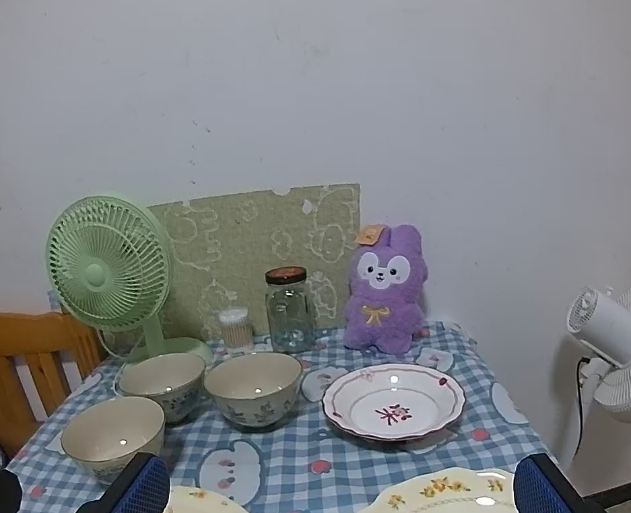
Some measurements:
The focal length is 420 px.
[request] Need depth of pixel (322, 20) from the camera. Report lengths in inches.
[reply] ~27.2 inches
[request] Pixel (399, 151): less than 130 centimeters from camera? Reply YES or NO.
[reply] YES
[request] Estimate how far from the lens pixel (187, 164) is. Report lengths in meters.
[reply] ~0.744 meters
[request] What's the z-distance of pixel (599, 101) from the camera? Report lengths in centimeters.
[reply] ~70.2 centimeters
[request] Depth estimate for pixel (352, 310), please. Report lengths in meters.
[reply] ~0.704 meters
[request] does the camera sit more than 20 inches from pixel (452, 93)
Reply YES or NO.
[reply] YES
